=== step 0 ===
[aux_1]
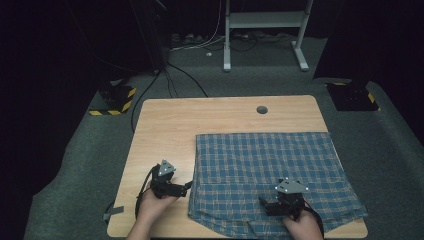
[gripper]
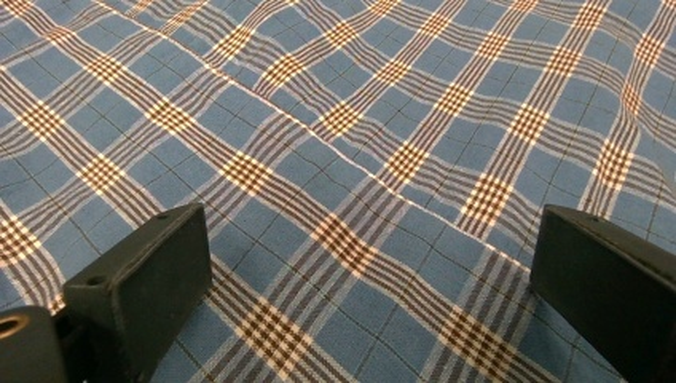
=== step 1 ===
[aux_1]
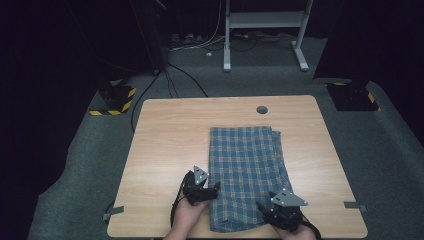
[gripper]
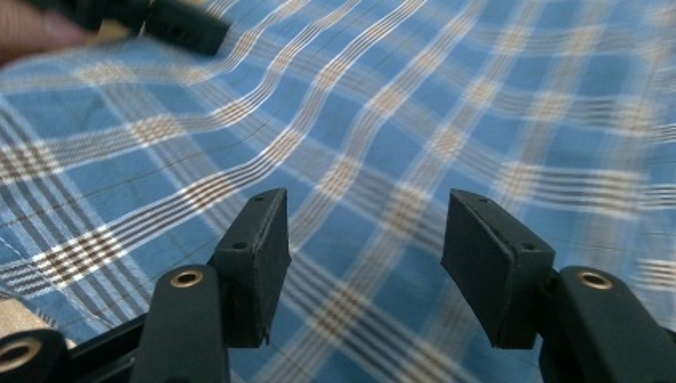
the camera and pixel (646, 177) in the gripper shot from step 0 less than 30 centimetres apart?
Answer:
yes
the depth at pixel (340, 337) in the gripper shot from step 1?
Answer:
~12.5 centimetres
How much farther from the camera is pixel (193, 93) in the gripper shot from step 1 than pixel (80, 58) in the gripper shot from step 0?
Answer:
3.0 centimetres
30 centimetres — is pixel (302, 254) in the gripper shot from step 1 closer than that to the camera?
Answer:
yes
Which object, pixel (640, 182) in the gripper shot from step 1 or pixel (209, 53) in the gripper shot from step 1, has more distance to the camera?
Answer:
pixel (209, 53) in the gripper shot from step 1
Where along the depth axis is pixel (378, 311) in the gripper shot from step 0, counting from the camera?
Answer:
~10.4 centimetres
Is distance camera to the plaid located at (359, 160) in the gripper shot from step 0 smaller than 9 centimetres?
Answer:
no
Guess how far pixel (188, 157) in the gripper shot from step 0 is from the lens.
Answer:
~13.1 centimetres
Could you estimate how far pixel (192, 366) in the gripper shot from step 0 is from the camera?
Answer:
~8.1 centimetres
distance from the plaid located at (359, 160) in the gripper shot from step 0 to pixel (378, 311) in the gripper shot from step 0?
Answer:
~5.8 centimetres
